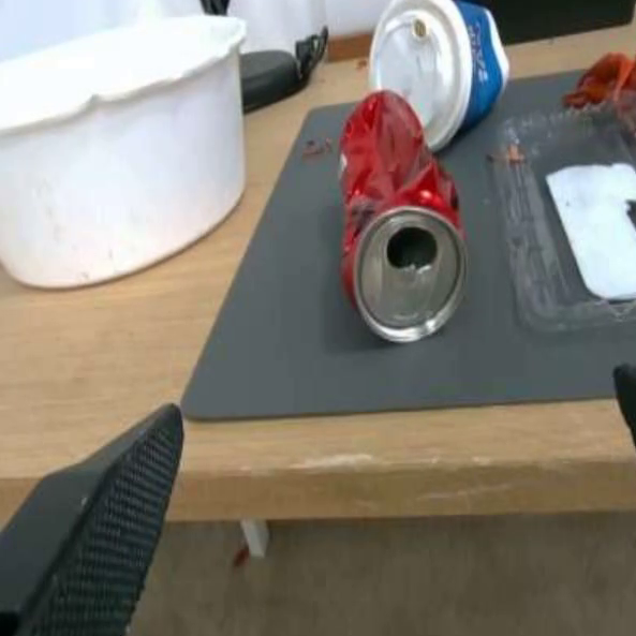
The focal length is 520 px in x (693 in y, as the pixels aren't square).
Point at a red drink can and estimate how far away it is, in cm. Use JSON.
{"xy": [397, 224], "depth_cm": 23.4}
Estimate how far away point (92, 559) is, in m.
0.085
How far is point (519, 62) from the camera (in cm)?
57.5
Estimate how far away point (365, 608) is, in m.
1.026
